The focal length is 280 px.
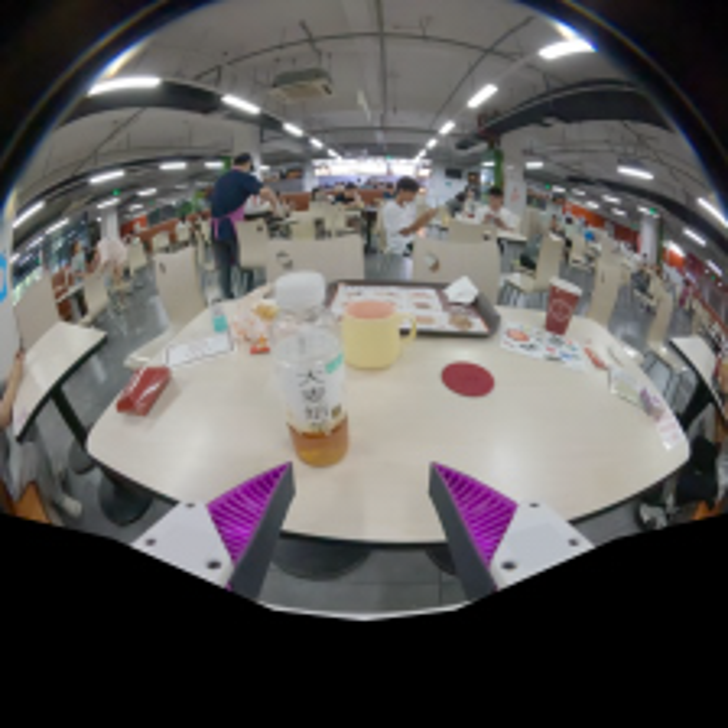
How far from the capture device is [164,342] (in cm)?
123.6

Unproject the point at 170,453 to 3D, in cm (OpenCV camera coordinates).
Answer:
(-26.6, 12.4, 30.7)

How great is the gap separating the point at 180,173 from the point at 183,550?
869.6 cm

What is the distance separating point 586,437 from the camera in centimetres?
31.5

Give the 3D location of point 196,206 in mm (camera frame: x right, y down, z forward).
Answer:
(-4347, -4059, 5529)

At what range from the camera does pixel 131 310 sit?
304.7 centimetres

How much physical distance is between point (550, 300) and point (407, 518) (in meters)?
0.598

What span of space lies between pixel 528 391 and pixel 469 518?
38.9 cm

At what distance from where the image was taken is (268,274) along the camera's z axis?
37.21 inches

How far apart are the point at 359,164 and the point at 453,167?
2.581 m

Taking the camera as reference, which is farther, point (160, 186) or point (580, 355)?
point (160, 186)

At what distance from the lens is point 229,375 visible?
0.459 meters

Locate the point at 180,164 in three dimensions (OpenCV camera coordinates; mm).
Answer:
(-4958, -5357, 4826)

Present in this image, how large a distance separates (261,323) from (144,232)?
23.717 ft

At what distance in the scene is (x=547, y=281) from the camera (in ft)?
5.932

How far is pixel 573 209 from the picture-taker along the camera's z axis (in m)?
5.041

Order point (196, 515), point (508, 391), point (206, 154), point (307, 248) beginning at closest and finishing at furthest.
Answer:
point (196, 515)
point (508, 391)
point (307, 248)
point (206, 154)

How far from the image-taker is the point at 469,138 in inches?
207.03

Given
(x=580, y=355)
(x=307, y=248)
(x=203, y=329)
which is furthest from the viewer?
(x=307, y=248)

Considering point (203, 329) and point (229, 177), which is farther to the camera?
point (229, 177)

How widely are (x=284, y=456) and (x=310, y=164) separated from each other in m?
8.295

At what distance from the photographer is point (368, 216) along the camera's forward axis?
457.3 centimetres
